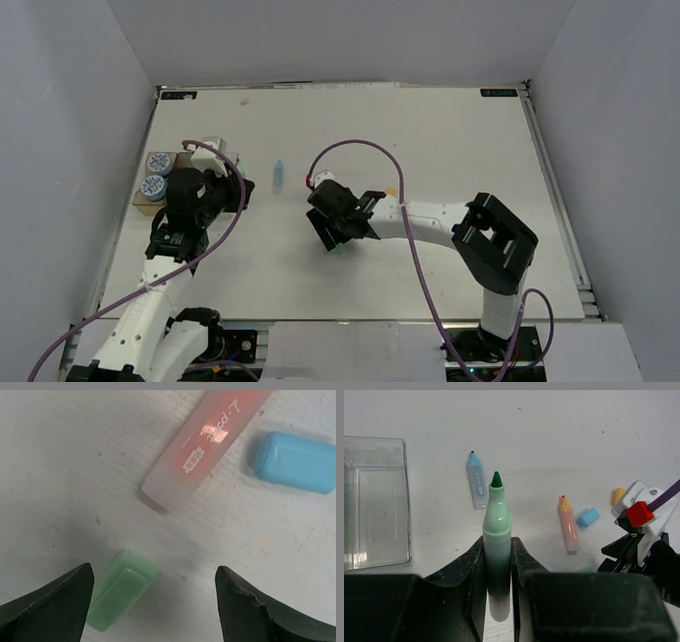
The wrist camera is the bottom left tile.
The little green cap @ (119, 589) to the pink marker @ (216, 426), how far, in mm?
92 mm.
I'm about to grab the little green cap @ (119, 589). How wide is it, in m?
0.024 m.
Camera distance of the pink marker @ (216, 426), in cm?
13.4 cm.
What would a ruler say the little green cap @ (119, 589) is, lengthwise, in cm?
4.7 cm.
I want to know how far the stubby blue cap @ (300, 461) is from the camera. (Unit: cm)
13.8 cm.
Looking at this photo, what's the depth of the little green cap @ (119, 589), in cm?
15.3 cm.
